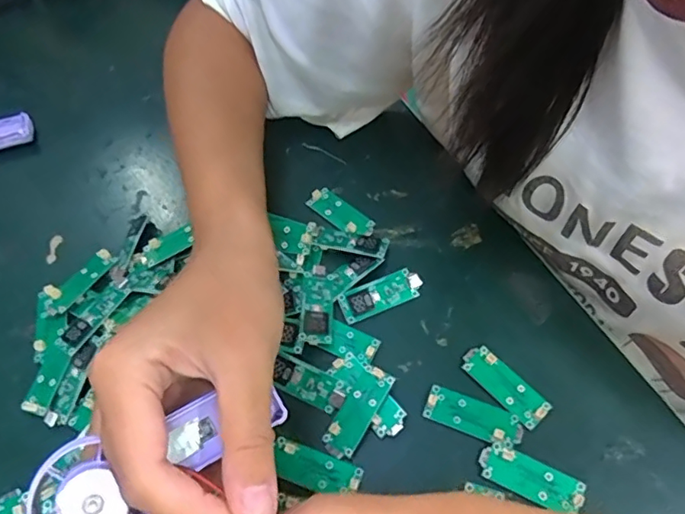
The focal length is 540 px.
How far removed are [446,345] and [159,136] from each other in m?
0.27

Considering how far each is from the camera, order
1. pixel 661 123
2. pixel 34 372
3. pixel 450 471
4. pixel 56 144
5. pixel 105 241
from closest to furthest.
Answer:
pixel 661 123 → pixel 450 471 → pixel 34 372 → pixel 105 241 → pixel 56 144

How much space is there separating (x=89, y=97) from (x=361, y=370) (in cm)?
31.8

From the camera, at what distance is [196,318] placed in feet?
0.67

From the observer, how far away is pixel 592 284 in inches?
12.95

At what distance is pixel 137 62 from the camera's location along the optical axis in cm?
44.7

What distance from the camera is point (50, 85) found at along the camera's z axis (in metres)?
0.44

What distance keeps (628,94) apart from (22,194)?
382mm

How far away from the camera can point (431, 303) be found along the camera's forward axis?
0.33 m

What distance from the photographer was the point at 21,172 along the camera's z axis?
0.39 meters

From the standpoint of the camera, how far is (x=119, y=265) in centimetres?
34.2

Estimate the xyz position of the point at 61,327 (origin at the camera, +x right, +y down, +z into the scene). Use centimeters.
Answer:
(-16.7, 4.2, 31.9)

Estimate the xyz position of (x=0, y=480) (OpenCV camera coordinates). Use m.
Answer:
(-0.178, 0.116, 0.279)

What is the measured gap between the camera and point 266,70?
35.3 cm

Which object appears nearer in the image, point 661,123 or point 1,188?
point 661,123

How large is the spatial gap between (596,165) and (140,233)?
0.27 m

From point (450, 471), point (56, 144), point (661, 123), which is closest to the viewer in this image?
point (661, 123)

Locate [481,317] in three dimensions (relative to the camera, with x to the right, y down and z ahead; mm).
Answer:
(84, 37, 324)

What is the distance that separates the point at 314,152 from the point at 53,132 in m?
0.20

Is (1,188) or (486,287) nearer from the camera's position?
(486,287)

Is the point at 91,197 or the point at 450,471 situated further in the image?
the point at 91,197

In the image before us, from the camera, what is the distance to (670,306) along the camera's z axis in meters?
0.28
